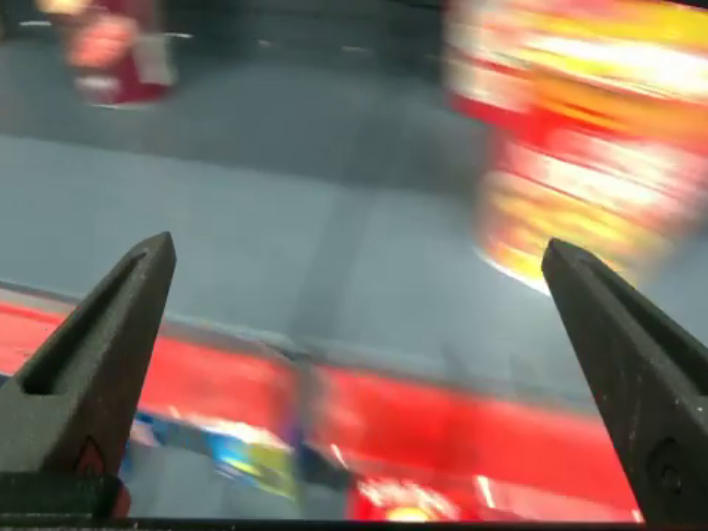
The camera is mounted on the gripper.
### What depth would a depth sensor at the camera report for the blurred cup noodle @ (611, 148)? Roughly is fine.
Close to 7 inches.

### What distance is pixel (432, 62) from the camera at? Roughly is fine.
Somewhere near 16 inches.

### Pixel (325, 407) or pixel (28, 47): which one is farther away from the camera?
Pixel (28, 47) sits farther back.

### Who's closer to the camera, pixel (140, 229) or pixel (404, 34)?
Pixel (140, 229), I think.

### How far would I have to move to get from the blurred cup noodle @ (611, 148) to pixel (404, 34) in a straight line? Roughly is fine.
Around 12 inches, point to point.

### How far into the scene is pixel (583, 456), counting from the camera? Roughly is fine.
Somewhere near 7 inches.

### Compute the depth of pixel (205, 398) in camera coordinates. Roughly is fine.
Around 8 inches.

